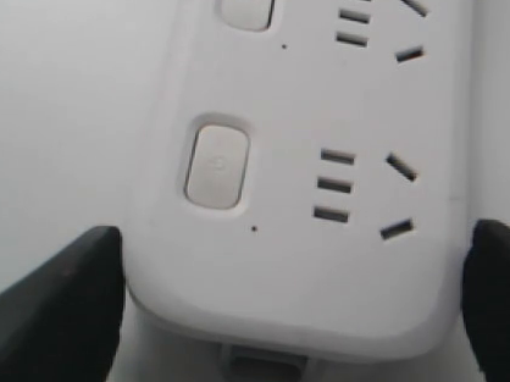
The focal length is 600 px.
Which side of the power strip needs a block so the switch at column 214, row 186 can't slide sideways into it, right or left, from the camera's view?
left
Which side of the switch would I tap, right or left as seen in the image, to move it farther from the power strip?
right
